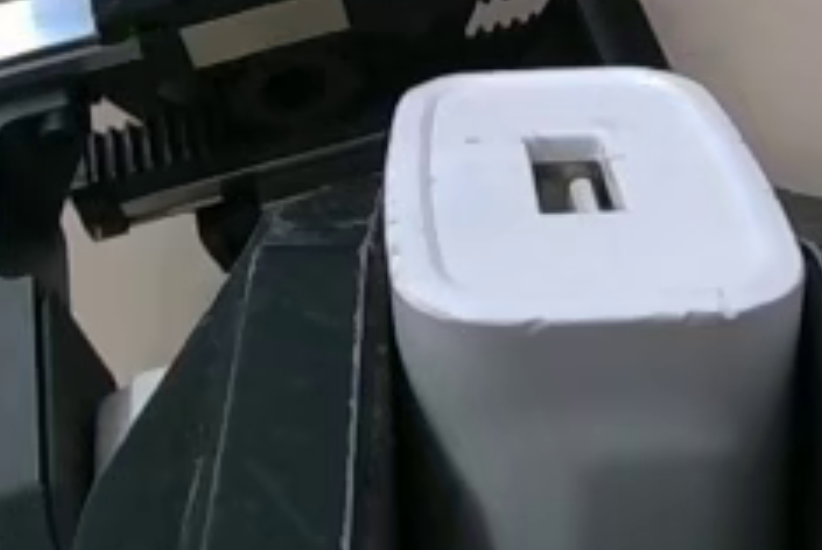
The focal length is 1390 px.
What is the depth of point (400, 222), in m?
0.075
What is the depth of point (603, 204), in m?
0.081
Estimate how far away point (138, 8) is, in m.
0.145
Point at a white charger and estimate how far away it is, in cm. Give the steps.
Position in the image: (592, 253)
Edge pixels: (414, 478), (781, 478)
Size in the image = 781 - 414 = 367 px
Real size ~ 1.9 cm
Distance from the camera = focal length * real size / size in the image = 1390 * 1.9 / 367 = 7.2 cm
